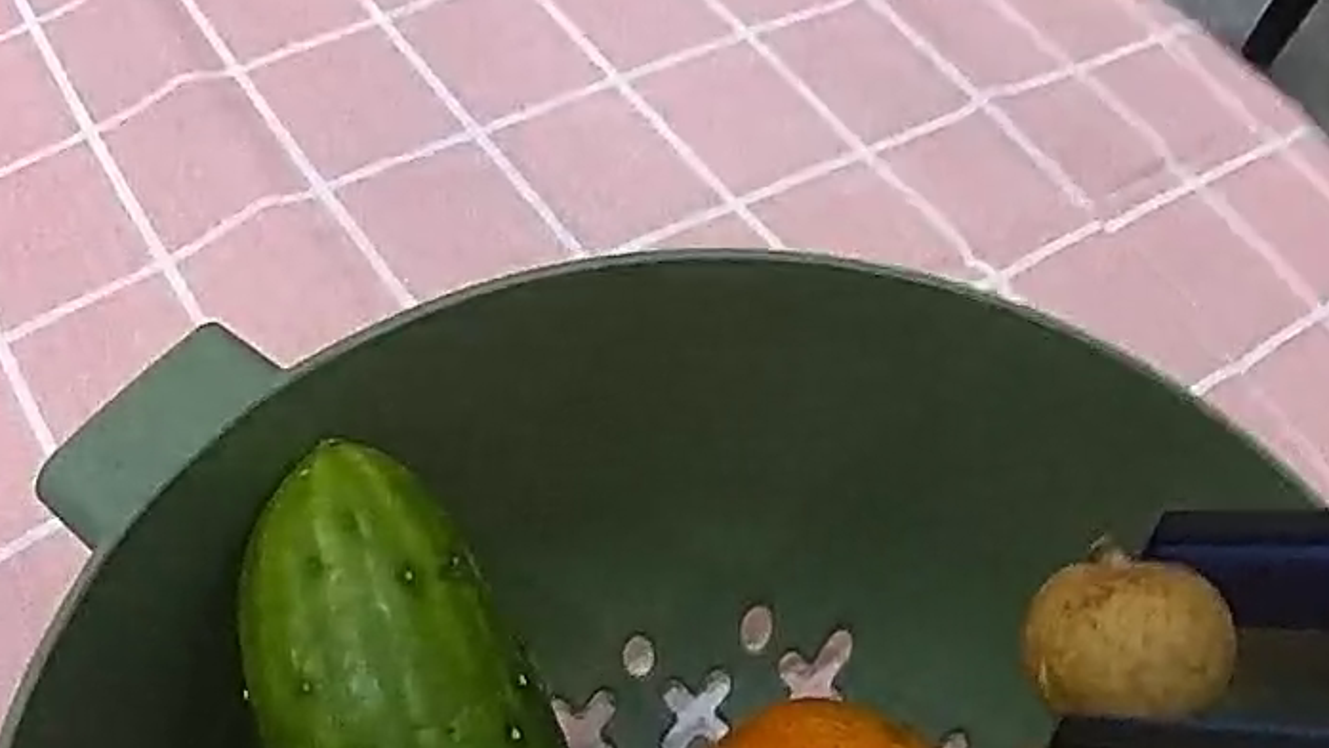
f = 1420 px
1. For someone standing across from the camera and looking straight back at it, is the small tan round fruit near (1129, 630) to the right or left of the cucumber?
left
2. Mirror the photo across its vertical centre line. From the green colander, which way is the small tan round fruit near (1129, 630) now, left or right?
left
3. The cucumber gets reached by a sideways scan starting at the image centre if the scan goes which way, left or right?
left
